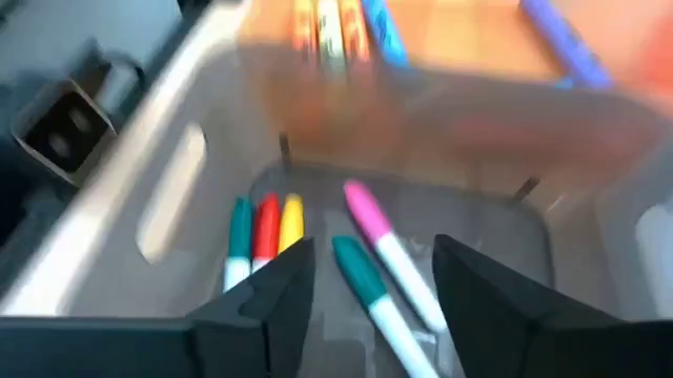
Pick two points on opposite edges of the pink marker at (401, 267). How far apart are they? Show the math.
Actual size ~ 8.9 cm
Opposite edges: (347, 180), (440, 331)
Size in the image = sqrt((440 - 347)**2 + (331 - 180)**2) = 177 px
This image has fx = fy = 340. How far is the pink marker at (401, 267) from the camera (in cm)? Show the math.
Distance = focal length * actual size / size in the image = 340 * 8.9 / 177 = 17.1 cm
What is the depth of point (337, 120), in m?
0.174
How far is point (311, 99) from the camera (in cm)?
16.4
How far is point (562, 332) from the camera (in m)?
0.052
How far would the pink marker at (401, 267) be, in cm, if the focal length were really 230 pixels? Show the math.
Distance = focal length * actual size / size in the image = 230 * 8.9 / 177 = 11.6 cm
